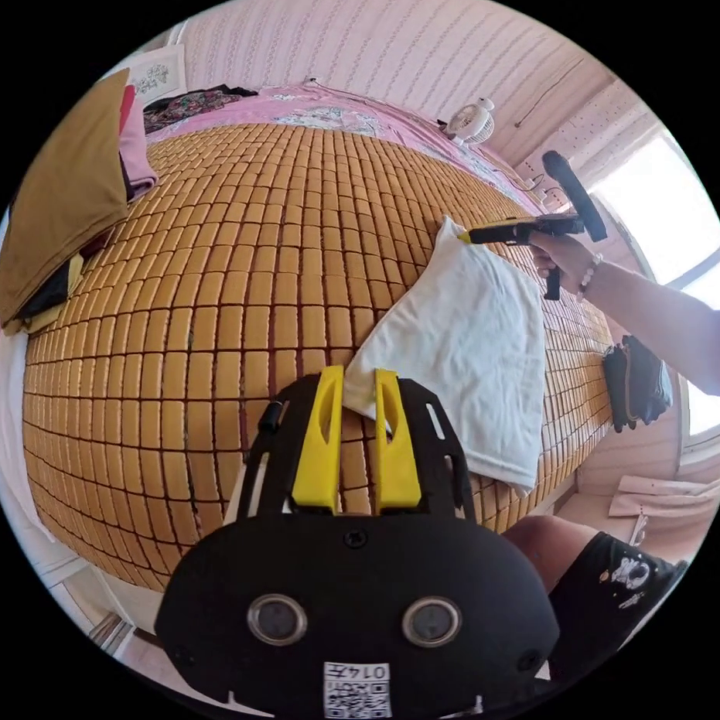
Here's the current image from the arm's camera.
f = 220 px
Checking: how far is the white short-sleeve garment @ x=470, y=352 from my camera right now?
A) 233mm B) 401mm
A

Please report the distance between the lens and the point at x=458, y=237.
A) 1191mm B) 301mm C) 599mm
B

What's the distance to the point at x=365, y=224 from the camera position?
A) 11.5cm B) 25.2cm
B

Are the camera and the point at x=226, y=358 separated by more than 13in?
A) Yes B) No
B

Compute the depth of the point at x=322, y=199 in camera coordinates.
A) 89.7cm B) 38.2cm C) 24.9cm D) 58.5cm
C

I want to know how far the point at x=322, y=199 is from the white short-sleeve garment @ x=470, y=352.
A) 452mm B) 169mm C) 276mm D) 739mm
C

